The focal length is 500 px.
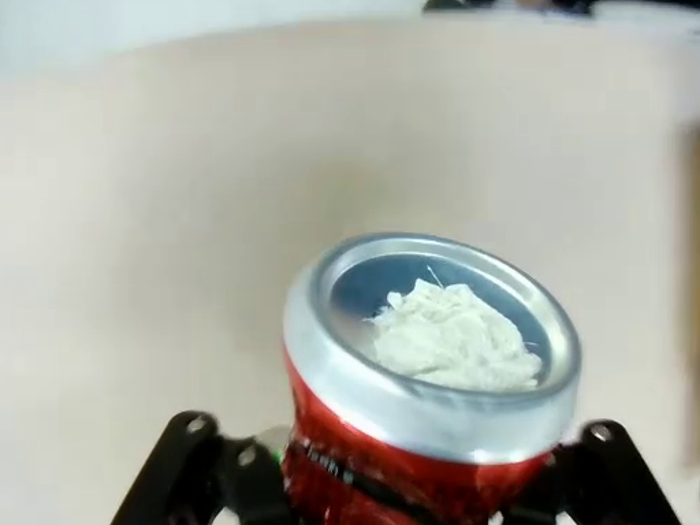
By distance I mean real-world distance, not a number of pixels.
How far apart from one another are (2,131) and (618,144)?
0.848 ft

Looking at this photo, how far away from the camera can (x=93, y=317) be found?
0.20 metres

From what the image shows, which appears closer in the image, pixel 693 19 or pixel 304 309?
pixel 304 309

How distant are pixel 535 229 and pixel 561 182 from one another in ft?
0.07

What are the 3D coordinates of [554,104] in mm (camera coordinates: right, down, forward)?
(75, -58, 165)

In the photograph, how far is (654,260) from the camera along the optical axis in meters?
0.18

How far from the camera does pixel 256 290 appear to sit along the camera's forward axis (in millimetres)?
193

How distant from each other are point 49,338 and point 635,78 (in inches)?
10.99

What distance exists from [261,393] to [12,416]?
156 mm

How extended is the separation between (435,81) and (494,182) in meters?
0.04

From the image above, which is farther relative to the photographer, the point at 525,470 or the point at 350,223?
the point at 350,223

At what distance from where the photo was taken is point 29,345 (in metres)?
0.21

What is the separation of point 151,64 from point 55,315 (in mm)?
122

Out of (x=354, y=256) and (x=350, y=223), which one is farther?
(x=350, y=223)

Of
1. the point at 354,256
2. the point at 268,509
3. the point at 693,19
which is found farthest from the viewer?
the point at 693,19

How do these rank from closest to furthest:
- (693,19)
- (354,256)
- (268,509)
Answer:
(268,509), (354,256), (693,19)

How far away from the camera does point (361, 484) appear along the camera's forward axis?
0.09 m

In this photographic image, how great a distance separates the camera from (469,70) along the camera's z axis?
164mm

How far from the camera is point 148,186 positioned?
183mm

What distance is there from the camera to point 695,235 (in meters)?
0.18

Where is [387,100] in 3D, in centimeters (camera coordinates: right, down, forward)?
(1.3, -5.7, 16.9)

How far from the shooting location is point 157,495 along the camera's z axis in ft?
0.29

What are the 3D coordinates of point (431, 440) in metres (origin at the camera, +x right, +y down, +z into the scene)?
(0.014, 0.032, 0.083)
